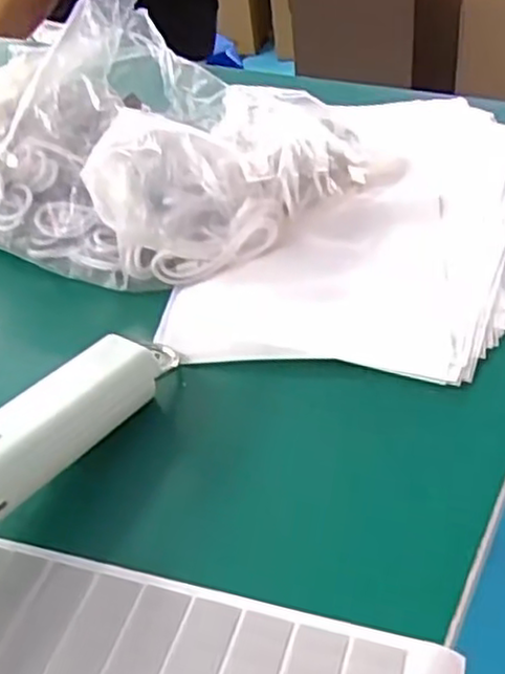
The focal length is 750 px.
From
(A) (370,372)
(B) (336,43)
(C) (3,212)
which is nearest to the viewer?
(A) (370,372)

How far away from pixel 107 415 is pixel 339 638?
0.466 ft

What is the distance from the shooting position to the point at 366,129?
51.7 cm

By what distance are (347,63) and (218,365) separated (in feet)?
5.616

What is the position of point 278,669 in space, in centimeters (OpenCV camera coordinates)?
(0.9, 11.9, 26.8)

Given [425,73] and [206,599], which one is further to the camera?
[425,73]

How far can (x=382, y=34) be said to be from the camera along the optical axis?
5.935 ft

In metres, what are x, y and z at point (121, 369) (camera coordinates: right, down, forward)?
(-0.062, 0.015, 0.354)

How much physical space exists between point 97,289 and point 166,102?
0.606ft

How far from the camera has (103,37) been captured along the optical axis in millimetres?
509

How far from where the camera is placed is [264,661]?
0.885 feet

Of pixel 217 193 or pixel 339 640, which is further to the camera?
pixel 217 193

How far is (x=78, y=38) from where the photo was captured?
0.494 metres

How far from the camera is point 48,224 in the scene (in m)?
0.448

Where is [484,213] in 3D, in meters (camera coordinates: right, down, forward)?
(0.139, -0.074, 0.443)

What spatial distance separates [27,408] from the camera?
0.332 m

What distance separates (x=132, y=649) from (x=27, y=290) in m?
0.252

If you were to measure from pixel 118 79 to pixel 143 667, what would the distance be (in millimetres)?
442

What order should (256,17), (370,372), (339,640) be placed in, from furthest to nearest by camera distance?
(256,17) → (370,372) → (339,640)

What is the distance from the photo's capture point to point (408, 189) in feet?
1.539

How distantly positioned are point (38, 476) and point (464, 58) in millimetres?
1933

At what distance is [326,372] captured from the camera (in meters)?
0.371

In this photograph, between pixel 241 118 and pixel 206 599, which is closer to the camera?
pixel 206 599
